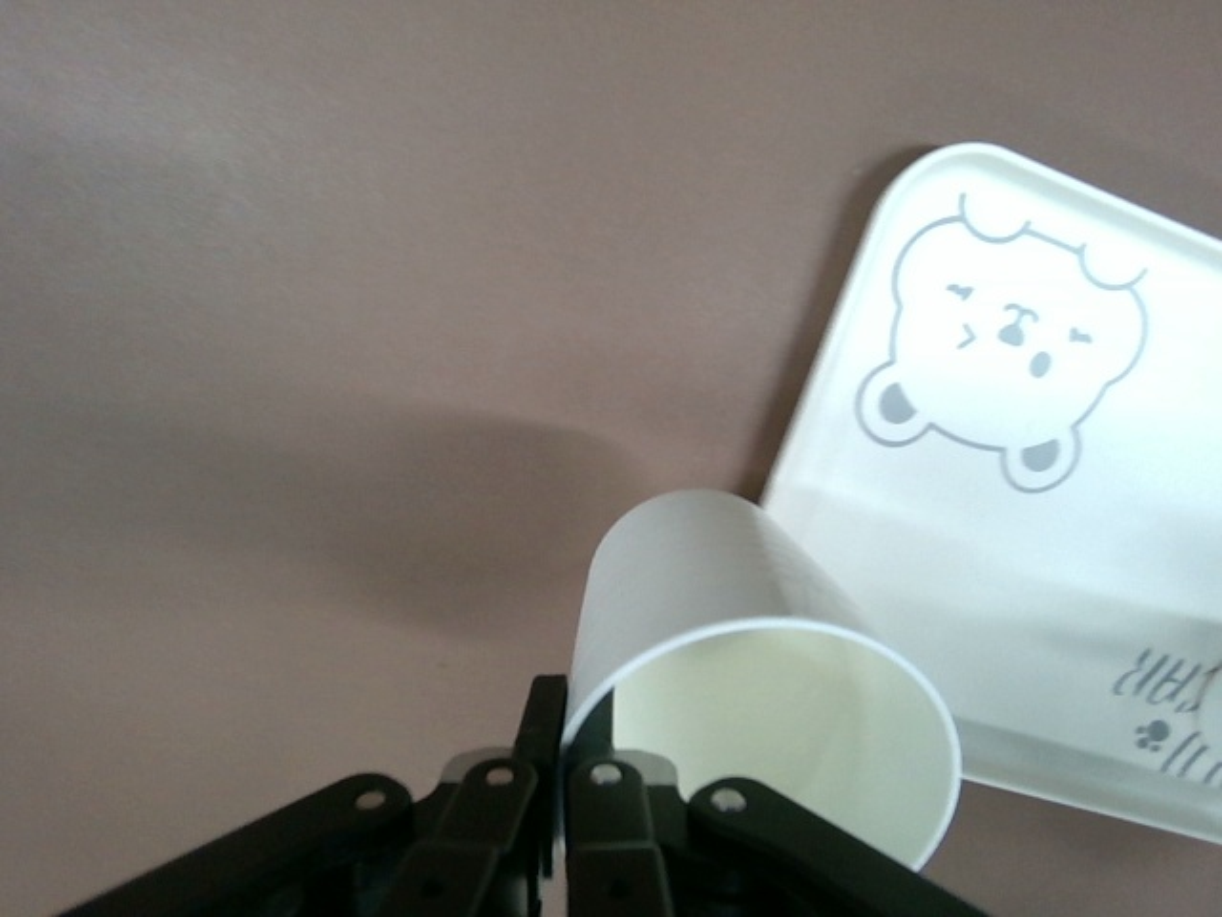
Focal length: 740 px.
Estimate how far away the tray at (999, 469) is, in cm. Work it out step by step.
Actual size ≈ 24.4 cm
Opposite edges: (991, 146), (991, 784)
Size in pixels = 784 - 146 = 638 px
Depth = focal length * actual size / size in pixels = 740 * 24.4 / 638 = 28.3 cm
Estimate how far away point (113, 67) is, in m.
0.221
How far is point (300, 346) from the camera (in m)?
0.245
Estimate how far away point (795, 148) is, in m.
0.245
